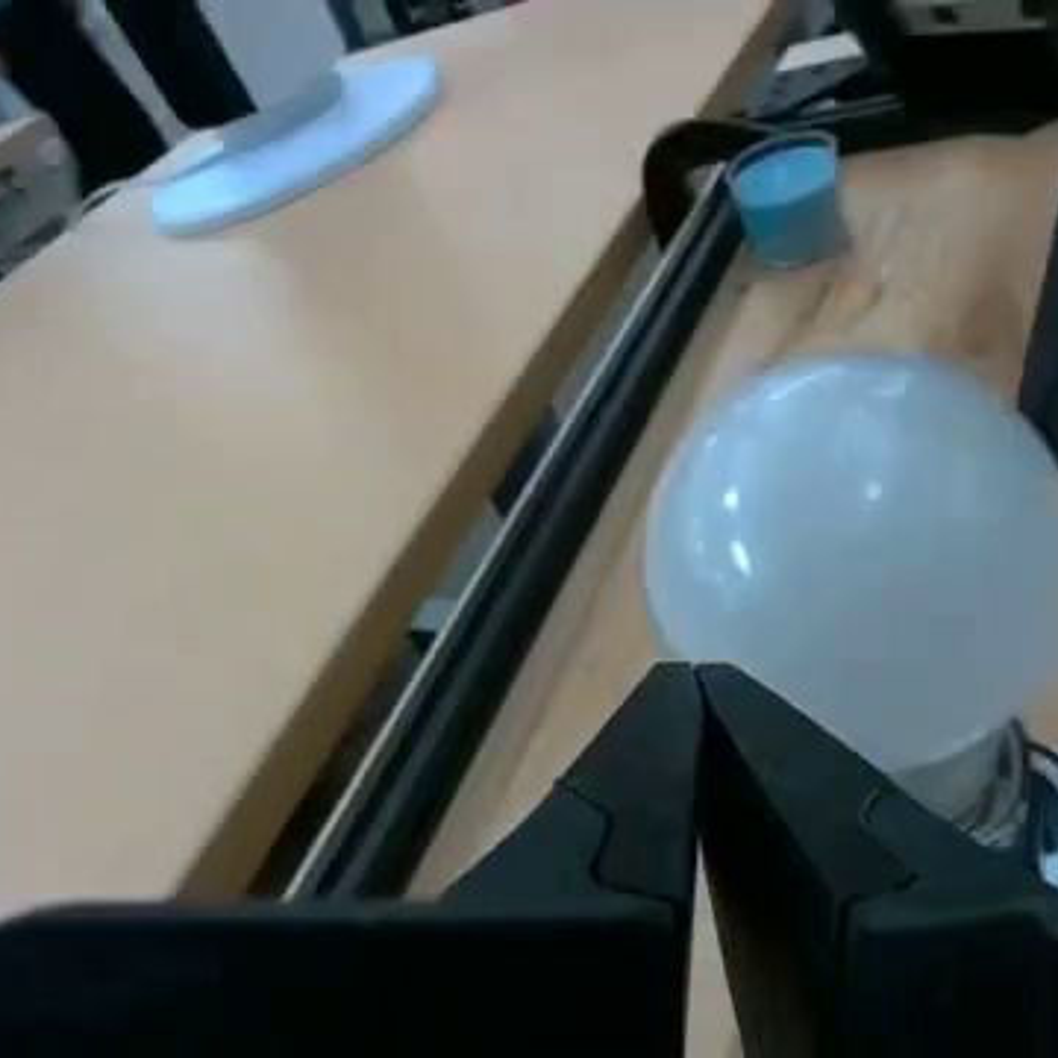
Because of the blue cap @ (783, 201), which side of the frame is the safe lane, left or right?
left
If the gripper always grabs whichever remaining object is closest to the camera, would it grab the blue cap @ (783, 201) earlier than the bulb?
no
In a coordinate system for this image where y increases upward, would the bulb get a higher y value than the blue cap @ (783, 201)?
no
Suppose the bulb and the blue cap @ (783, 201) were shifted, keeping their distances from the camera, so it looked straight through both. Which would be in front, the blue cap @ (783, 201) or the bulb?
the bulb
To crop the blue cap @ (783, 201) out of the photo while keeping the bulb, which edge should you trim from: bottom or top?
top
